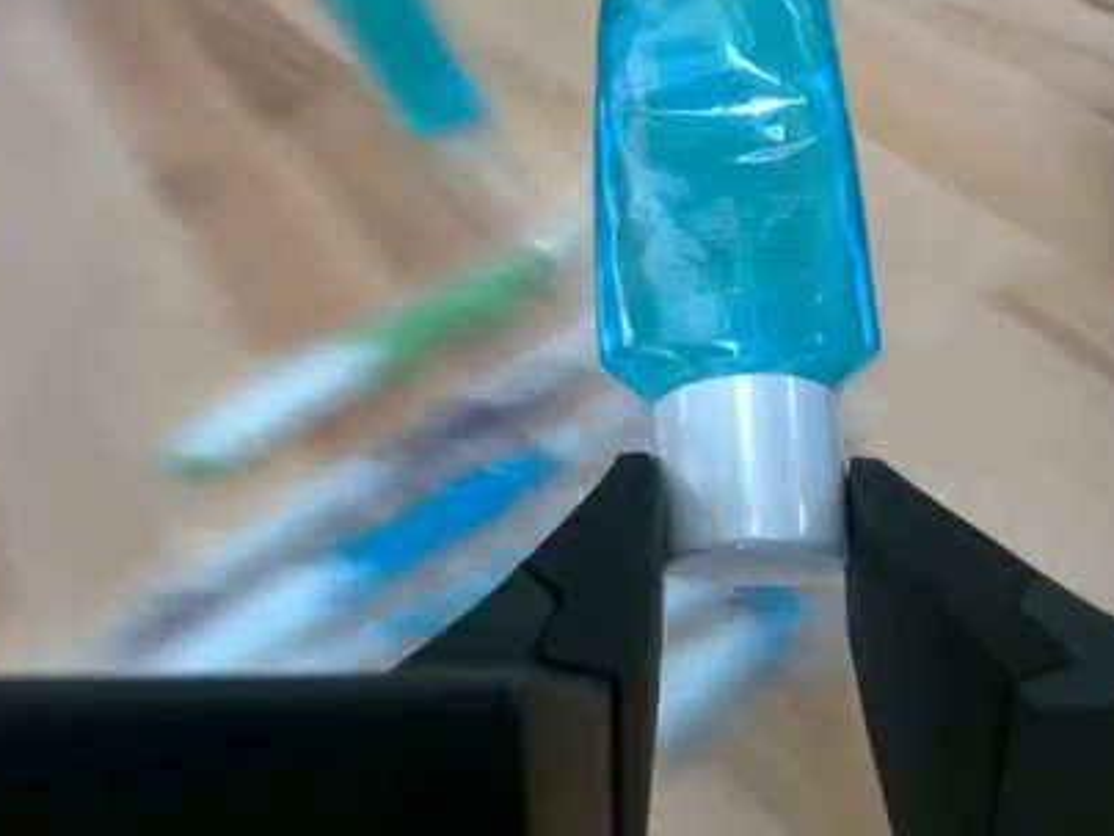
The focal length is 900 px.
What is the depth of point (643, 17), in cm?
12.9
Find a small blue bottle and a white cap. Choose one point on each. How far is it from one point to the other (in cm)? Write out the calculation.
Small blue bottle: at (732, 246), depth ≈ 11.2 cm
White cap: at (751, 437), depth ≈ 10.0 cm
Offset in the image plane ≈ 2.2 cm
Depth offset = 11.2 − 10.0 = 1.2 cm
Straight-line distance = √(offset in the image plane² + depth offset²) = √(2.2² + 1.2²) = 2.5 cm
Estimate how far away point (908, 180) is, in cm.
24.3
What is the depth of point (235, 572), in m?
0.22
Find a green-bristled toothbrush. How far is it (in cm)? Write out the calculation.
Location: (351, 365)
Edge pixels: (168, 462), (578, 241)
Span in pixels = √((578 − 168)² + (462 − 241)²) = 466 px
True span ≈ 13.2 cm
Distance = focal length × true span ÷ span in pixels = 900 × 13.2 ÷ 466 = 25.5 cm
